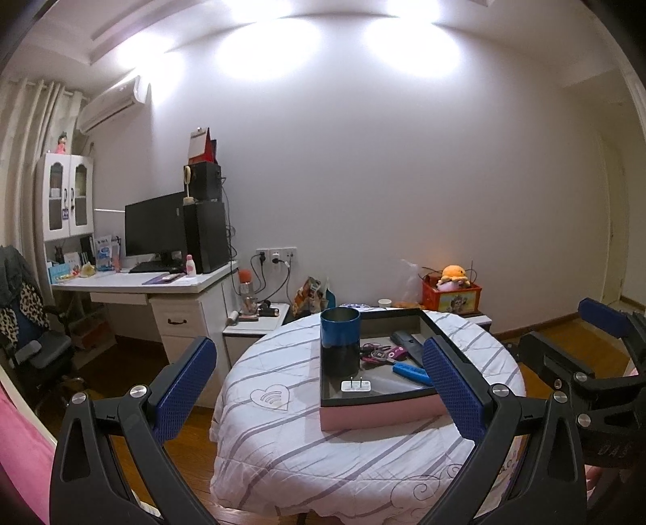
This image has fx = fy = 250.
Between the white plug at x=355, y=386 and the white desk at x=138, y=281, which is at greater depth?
white desk

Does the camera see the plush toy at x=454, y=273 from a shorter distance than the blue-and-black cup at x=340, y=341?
No

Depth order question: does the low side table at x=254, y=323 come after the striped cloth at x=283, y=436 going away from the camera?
Yes

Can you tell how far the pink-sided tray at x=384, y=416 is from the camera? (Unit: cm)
27.2

